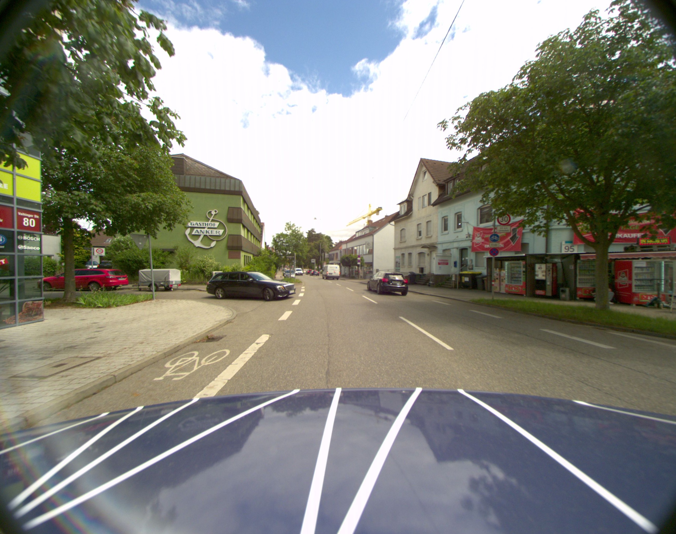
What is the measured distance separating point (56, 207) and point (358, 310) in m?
11.8

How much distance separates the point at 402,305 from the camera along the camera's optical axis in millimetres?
10703

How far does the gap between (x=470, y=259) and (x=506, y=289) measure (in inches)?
181

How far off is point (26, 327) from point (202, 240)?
18512mm

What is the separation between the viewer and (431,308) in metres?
10.0

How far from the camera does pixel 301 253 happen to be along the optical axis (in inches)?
1106

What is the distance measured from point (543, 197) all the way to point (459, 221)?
14.3 meters

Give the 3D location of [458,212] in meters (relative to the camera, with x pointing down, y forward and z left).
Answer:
(-4.78, 19.98, -10.03)

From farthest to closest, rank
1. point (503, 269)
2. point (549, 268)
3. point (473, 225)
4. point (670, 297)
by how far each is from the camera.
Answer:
point (473, 225), point (503, 269), point (549, 268), point (670, 297)

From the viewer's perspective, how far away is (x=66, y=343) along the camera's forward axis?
575 cm

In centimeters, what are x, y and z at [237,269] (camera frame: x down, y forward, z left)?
(0, 2179, 939)

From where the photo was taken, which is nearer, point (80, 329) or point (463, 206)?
point (80, 329)

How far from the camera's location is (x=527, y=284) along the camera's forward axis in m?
13.2

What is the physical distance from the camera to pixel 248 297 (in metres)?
11.9

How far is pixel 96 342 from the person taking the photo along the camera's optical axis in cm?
577

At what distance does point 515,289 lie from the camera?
1375 cm

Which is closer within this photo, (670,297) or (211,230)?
(670,297)

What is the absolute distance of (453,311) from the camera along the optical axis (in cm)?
969

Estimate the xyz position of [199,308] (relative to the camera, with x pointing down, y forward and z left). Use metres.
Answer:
(1.73, 10.61, 6.25)

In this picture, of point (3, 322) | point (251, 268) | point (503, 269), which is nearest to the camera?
point (3, 322)

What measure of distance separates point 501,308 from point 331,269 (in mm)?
27437

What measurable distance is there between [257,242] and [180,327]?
3529cm

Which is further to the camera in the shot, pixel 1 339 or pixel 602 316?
pixel 602 316
